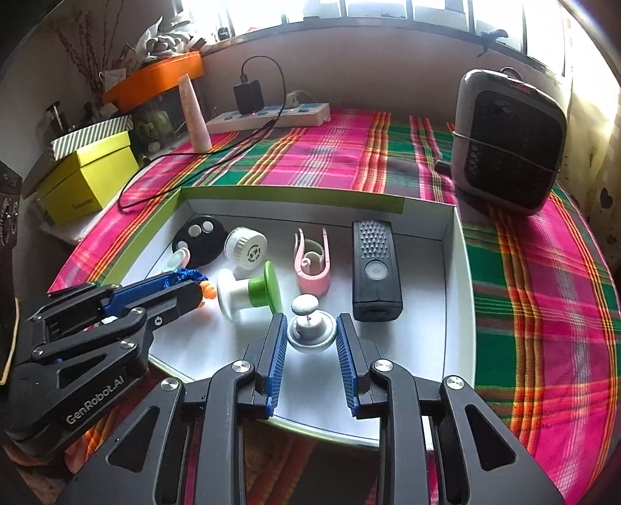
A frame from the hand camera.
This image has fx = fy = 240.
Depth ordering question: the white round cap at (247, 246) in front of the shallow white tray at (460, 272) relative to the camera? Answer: nope
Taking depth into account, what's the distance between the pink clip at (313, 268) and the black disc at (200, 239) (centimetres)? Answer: 9.1
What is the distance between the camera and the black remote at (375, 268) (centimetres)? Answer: 13.1
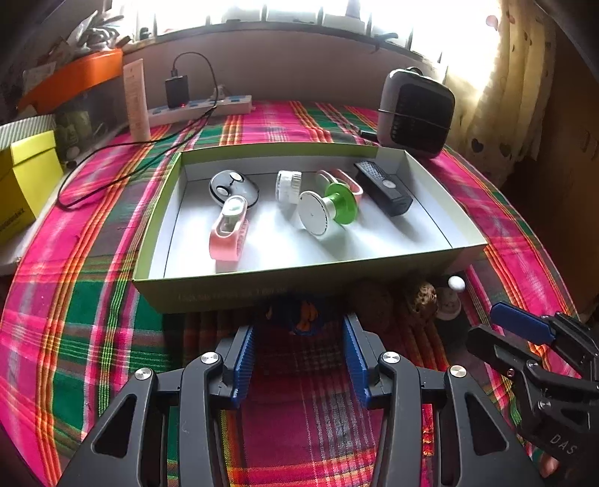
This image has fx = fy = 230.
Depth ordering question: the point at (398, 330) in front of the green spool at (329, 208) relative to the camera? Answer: yep
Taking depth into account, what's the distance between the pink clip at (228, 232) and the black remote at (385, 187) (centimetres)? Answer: 13.6
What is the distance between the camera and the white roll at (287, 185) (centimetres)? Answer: 17.2
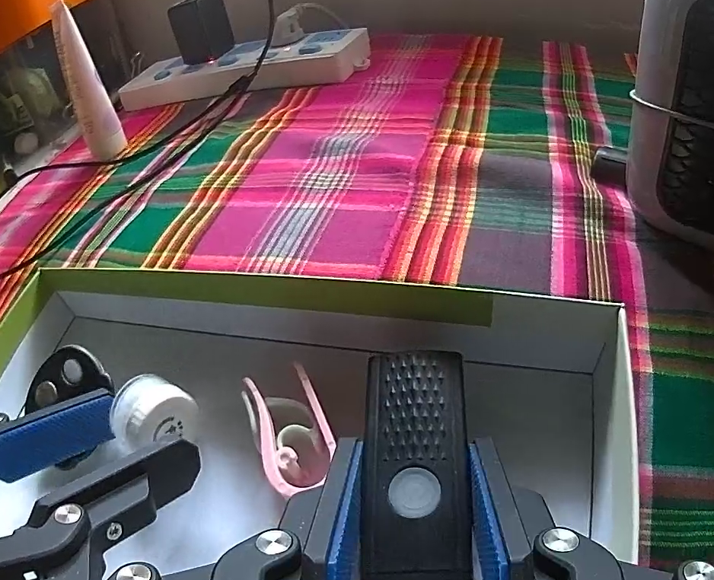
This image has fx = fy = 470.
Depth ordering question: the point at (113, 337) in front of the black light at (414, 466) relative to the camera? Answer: nope
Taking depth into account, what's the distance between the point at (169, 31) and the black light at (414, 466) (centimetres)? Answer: 60.8
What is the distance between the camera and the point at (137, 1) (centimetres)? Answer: 48.1
